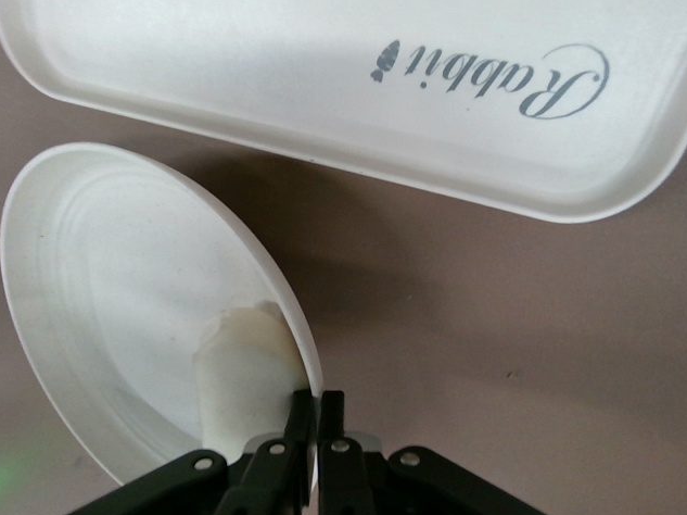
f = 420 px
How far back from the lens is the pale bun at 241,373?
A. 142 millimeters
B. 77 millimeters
A. 142 millimeters
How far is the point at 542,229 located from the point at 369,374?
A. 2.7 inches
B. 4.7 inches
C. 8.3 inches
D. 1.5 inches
B. 4.7 inches
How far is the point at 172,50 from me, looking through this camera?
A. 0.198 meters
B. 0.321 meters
A. 0.198 meters
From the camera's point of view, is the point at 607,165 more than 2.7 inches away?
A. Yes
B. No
A. Yes
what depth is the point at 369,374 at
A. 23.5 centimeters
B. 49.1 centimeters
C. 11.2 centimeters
A. 23.5 centimeters
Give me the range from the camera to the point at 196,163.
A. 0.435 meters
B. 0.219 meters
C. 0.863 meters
B. 0.219 meters
